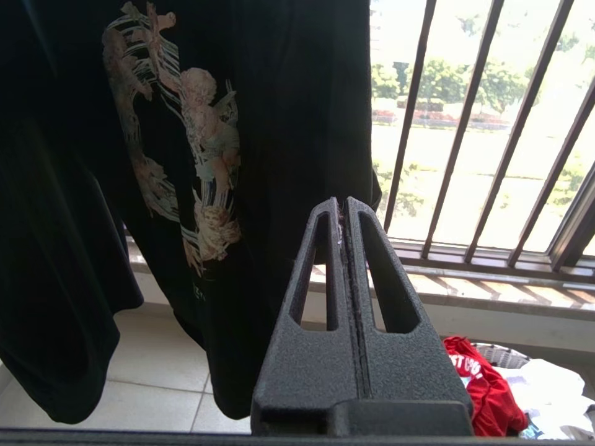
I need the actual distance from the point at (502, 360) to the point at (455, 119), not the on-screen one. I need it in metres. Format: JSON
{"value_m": 0.58}
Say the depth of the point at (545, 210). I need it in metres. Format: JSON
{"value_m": 1.08}
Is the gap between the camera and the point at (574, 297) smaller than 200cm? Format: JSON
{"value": true}
